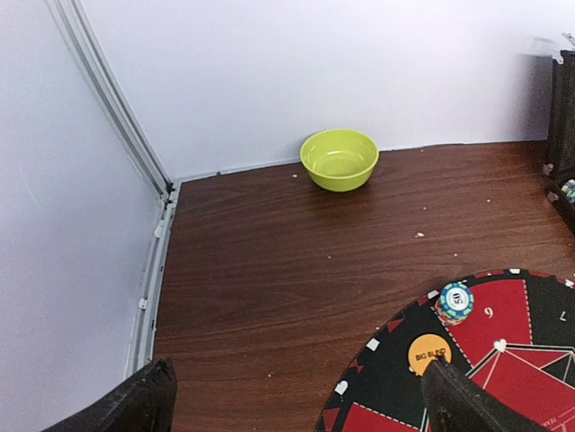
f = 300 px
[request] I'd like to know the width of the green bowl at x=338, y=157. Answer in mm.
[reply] It's about 110 millimetres across.
